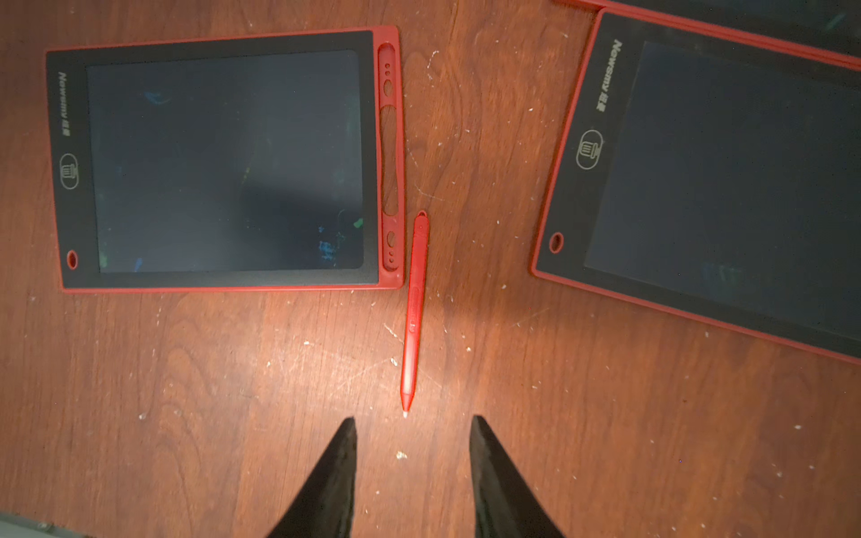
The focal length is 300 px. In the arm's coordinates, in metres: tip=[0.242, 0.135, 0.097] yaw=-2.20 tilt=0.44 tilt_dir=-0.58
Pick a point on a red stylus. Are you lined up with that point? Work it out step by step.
Red stylus: at (423, 225)
Where the gripper would land: (424, 351)
Error right in the picture ~ -0.001 m
Error up in the picture ~ 0.071 m
Picture right, in the arm's axes = (cos(yaw), sin(yaw)) = (cos(-2.20), sin(-2.20)) = (-0.589, -0.808)
Picture up, in the arm's axes = (-sin(yaw), cos(yaw)) = (0.808, -0.589)
Move = error right * picture right + error up * picture up = -0.001 * (-0.589, -0.808) + 0.071 * (0.808, -0.589) = (0.058, -0.041) m
Goal = tip + move = (0.242, 0.135) + (0.058, -0.041) = (0.300, 0.094) m
Distance to move = sqrt(0.058**2 + (-0.041)**2) = 0.071 m
Lined up (within 0.02 m)? 0.071 >= 0.02, so no
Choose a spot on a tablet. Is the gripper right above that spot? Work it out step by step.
Tablet: at (701, 219)
Where the gripper would land: (424, 351)
Error right in the picture ~ 0.159 m
Error up in the picture ~ 0.075 m
Picture right, in the arm's axes = (cos(yaw), sin(yaw)) = (cos(-2.20), sin(-2.20)) = (-0.589, -0.808)
Picture up, in the arm's axes = (-sin(yaw), cos(yaw)) = (0.808, -0.589)
Move = error right * picture right + error up * picture up = 0.159 * (-0.589, -0.808) + 0.075 * (0.808, -0.589) = (-0.033, -0.173) m
Goal = tip + move = (0.242, 0.135) + (-0.033, -0.173) = (0.209, -0.038) m
Distance to move = sqrt((-0.033)**2 + (-0.173)**2) = 0.176 m
Lined up (within 0.02 m)? 0.176 >= 0.02, so no
